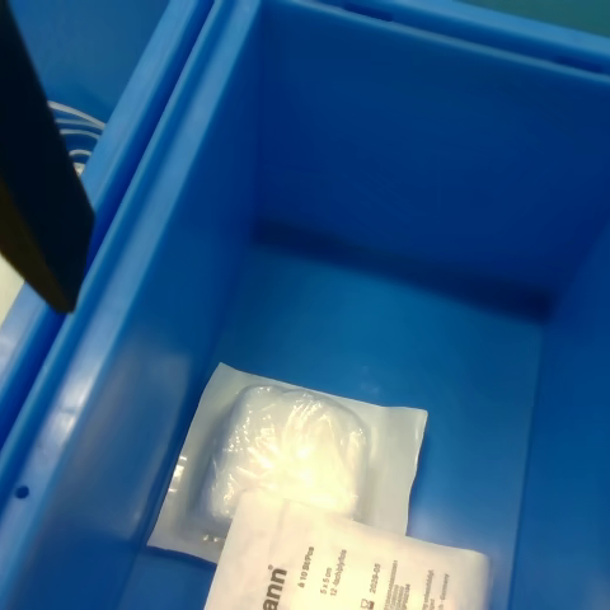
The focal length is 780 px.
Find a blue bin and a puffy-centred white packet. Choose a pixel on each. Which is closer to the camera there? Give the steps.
Blue bin: at (379, 196), depth: about 29.9 cm
Puffy-centred white packet: at (337, 454), depth: about 26.7 cm
Compare the depths: 26.7 < 29.9
Closer: puffy-centred white packet
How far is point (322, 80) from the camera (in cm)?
25.8
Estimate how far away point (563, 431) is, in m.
0.27
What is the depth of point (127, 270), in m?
0.19
